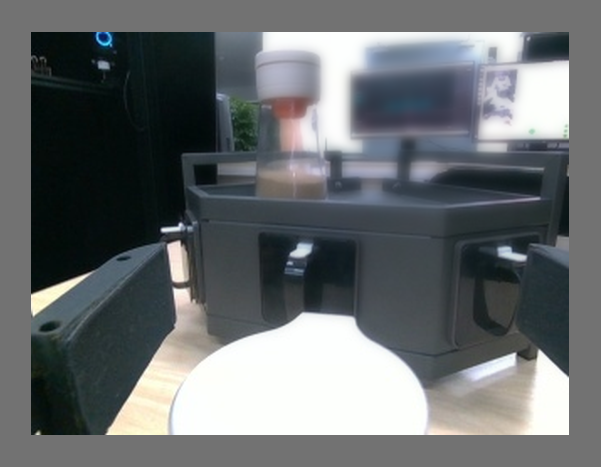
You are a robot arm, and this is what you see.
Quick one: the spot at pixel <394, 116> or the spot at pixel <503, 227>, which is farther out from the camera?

the spot at pixel <394, 116>

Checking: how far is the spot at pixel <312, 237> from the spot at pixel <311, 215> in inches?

0.5 inches

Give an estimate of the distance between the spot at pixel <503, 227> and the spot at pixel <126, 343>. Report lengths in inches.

8.1 inches

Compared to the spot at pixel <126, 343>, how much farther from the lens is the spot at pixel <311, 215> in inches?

5.9 inches

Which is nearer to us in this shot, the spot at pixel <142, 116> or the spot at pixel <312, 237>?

the spot at pixel <312, 237>

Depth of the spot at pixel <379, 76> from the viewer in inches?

73.0 inches

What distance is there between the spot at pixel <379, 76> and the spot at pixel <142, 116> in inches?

45.5 inches

